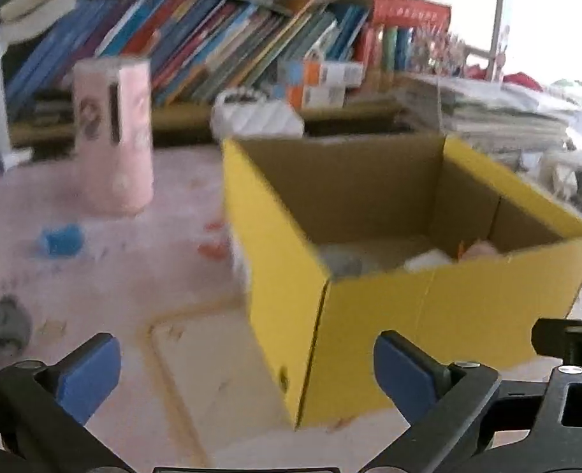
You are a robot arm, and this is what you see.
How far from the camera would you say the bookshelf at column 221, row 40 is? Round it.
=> 72 centimeters
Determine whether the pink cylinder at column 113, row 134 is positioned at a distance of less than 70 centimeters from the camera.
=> Yes
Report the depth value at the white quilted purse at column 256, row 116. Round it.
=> 67 centimeters
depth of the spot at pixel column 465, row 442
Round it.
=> 7 centimeters
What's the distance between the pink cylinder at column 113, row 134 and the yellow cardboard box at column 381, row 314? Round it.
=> 33 centimeters
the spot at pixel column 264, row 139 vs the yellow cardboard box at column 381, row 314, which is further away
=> The spot at pixel column 264, row 139
